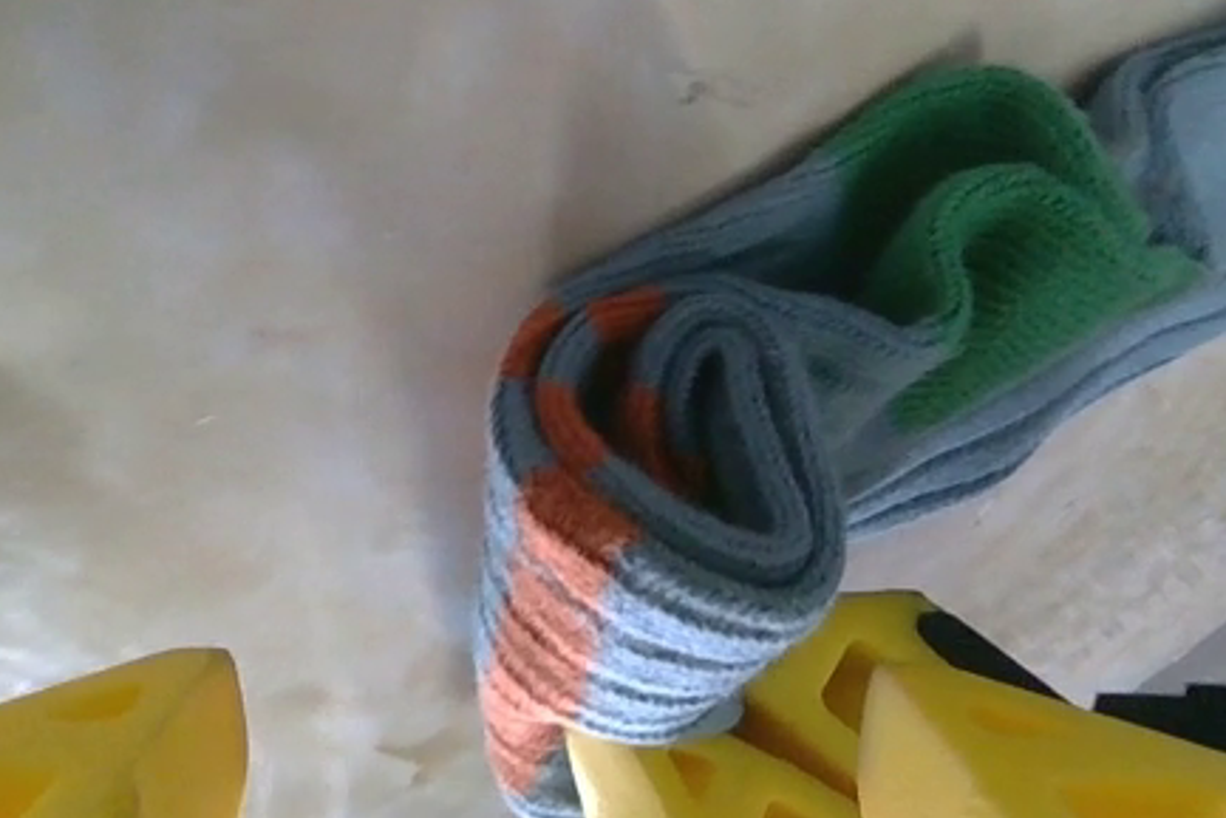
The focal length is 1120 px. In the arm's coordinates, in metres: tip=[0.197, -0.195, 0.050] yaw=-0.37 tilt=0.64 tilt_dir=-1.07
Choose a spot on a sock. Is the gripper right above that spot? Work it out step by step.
Sock: pixel (649, 468)
Going straight down, the gripper lands at: (374, 398)
Gap right in the image ≈ 0.019 m
Gap up in the image ≈ 0.002 m
Image right, in the arm's axes = (cos(yaw), sin(yaw)) = (cos(-0.37), sin(-0.37)) = (0.932, -0.362)
Image up, in the arm's axes = (-sin(yaw), cos(yaw)) = (0.362, 0.932)
Move = gap right × image right + gap up × image up = 0.019 × (0.932, -0.362) + 0.002 × (0.362, 0.932) = (0.018, -0.005) m
Target = tip + move = (0.197, -0.195) + (0.018, -0.005) = (0.215, -0.200) m
Distance to move = √(0.018² + (-0.005)²) = 0.019 m
Lined up (within 0.02 m)? 0.019 < 0.02, so yes
